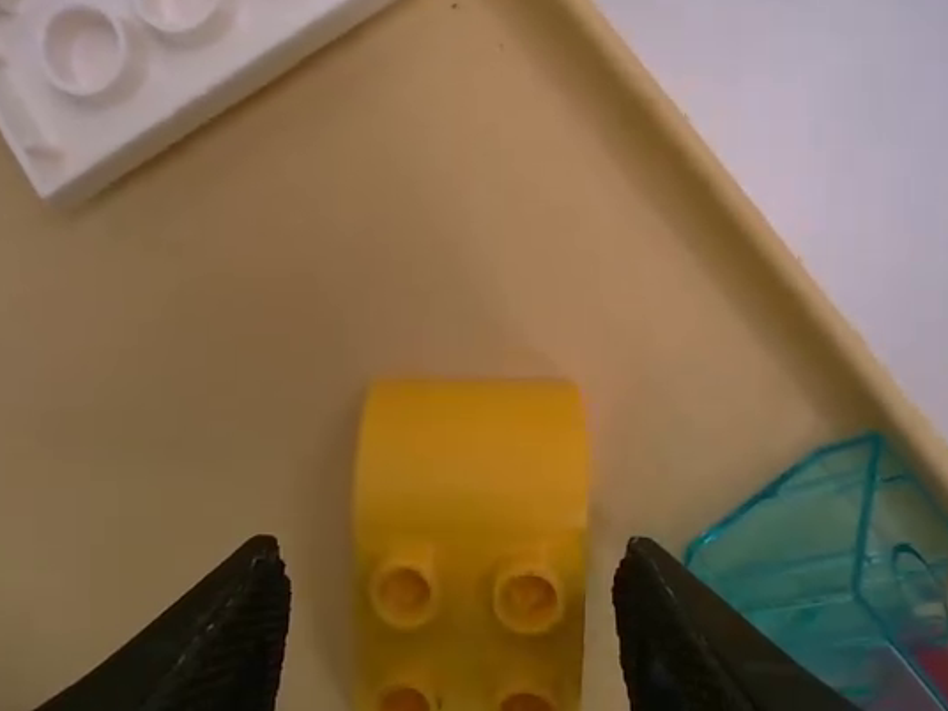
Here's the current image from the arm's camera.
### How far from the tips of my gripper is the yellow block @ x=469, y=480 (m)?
About 0.019 meters straight-line.

